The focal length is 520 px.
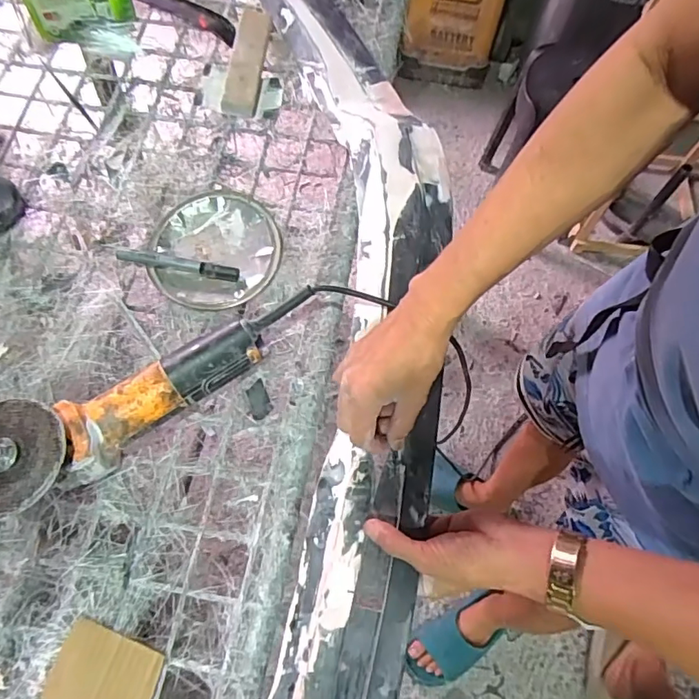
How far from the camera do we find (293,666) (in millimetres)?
420

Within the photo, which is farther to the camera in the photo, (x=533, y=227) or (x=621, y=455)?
(x=621, y=455)

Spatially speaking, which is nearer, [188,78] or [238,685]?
[238,685]

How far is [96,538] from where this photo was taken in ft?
1.66

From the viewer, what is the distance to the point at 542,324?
1.46 m

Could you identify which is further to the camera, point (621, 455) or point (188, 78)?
point (188, 78)

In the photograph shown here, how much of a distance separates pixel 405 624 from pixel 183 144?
616mm

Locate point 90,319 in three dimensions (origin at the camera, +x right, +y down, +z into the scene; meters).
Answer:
(-0.293, -0.034, 0.585)

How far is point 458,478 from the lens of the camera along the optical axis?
3.824 ft

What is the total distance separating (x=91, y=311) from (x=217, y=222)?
17.8cm

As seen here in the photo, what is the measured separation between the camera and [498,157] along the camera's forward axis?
1.78 meters

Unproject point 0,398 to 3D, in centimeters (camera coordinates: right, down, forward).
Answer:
(-37.4, 5.2, 55.4)

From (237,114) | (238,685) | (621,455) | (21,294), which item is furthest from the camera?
(237,114)

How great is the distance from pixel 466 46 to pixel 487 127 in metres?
0.26

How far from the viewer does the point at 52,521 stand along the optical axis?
1.703 ft

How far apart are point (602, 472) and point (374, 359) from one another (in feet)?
1.02

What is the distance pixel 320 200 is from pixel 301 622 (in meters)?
0.46

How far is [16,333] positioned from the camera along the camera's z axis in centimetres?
57.8

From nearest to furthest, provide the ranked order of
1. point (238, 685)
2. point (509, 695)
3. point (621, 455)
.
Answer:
1. point (238, 685)
2. point (621, 455)
3. point (509, 695)

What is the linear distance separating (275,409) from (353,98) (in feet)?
1.35

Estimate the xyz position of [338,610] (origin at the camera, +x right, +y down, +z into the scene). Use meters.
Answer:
(-0.009, 0.218, 0.431)

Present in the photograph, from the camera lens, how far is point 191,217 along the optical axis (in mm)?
621

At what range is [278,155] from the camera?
2.200 ft
